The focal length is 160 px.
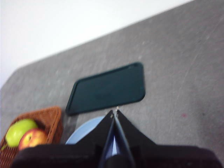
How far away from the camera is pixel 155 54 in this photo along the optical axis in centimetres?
51.9

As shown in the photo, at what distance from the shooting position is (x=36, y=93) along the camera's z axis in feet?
2.259

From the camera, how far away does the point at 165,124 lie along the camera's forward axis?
1.151 feet

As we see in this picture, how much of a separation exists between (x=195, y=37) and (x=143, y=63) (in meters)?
0.175

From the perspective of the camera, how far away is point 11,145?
434 millimetres

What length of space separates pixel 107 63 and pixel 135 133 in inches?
20.55

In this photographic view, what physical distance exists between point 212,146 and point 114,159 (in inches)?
11.22

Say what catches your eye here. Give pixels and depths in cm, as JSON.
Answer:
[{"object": "plate", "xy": [84, 131], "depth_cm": 41.1}]

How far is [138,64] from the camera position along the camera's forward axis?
0.511m

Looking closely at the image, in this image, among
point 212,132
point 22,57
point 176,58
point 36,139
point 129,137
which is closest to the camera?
point 129,137

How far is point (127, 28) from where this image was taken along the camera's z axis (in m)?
0.721

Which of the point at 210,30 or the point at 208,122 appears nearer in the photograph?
the point at 208,122

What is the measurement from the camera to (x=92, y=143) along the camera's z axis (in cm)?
7.7

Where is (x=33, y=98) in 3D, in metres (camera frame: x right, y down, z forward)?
(-0.338, 0.064, 0.665)

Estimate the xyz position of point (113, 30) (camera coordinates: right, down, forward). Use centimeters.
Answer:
(-0.6, -25.6, 76.8)

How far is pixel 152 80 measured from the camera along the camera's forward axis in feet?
1.470

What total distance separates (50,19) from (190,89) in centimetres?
69.3

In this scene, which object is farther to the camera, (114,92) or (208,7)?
(208,7)
